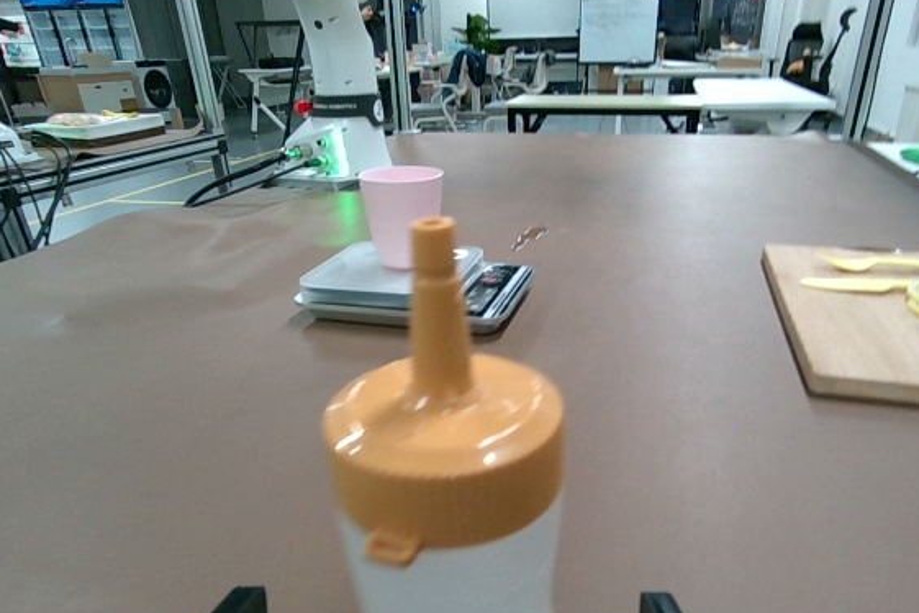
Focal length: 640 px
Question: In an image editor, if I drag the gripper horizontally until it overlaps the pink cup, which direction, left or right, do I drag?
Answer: left

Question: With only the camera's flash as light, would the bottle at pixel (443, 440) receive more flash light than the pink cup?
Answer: yes

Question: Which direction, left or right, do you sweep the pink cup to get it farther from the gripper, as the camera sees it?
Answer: left

